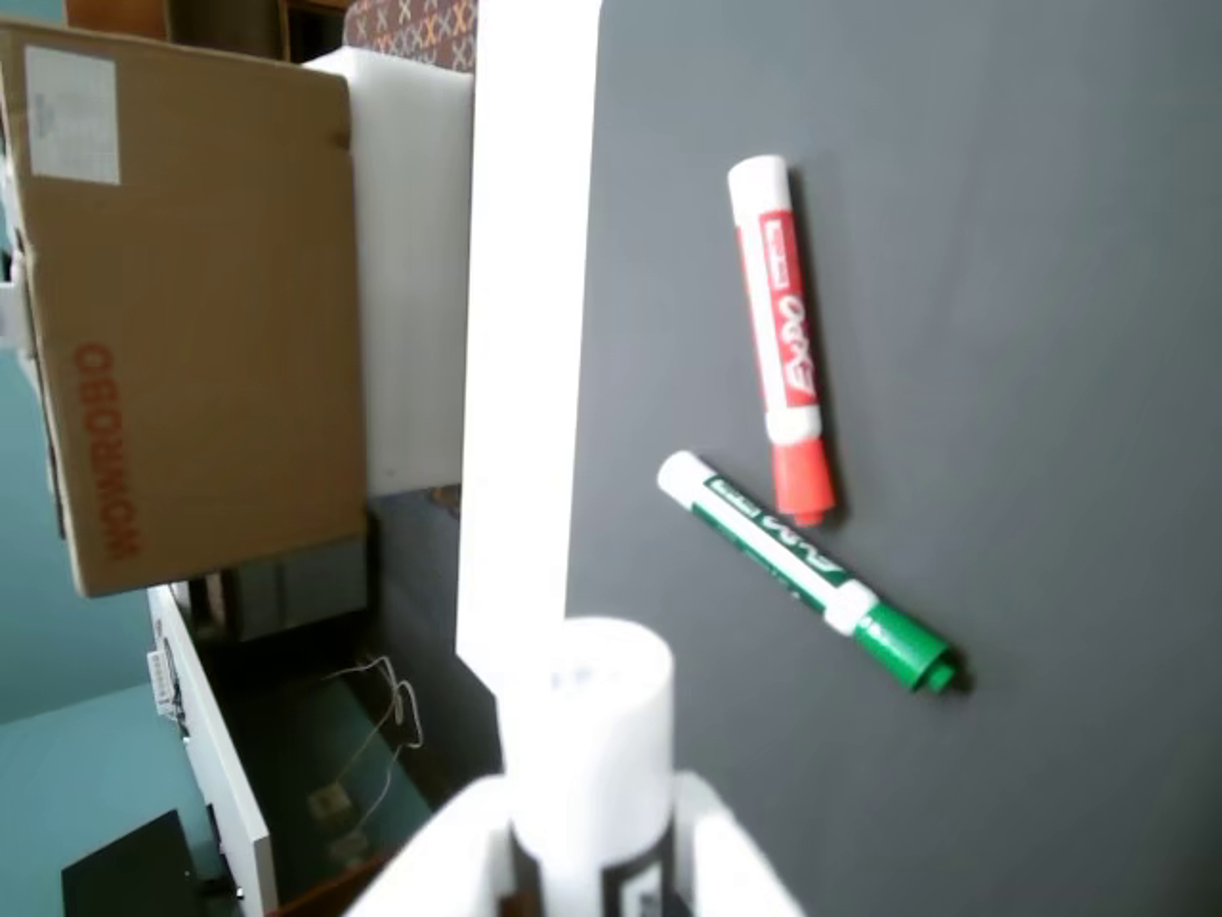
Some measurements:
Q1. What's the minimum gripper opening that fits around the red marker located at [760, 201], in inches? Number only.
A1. 0.7

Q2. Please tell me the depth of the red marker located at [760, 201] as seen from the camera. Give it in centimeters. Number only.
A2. 22.5

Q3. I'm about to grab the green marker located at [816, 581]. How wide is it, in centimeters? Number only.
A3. 1.6

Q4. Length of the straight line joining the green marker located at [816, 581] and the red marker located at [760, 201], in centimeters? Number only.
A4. 13.0

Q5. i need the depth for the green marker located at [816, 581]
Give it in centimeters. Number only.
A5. 22.4

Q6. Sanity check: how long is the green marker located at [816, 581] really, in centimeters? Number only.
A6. 12.6

